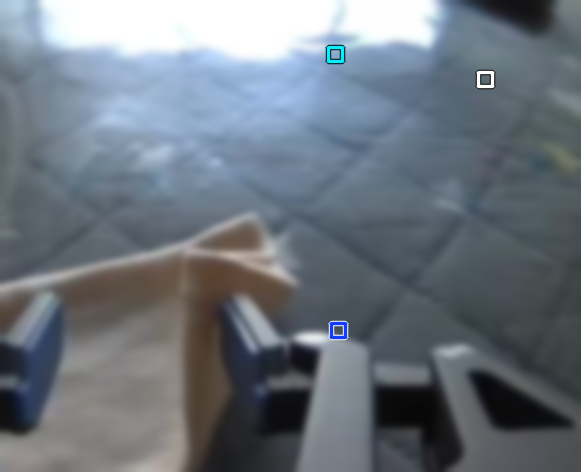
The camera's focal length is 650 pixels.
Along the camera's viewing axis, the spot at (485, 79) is 0.358 metres out.
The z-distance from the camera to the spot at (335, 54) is 0.362 metres.
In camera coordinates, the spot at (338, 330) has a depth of 0.221 metres.
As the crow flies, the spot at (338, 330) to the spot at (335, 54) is 0.195 metres.
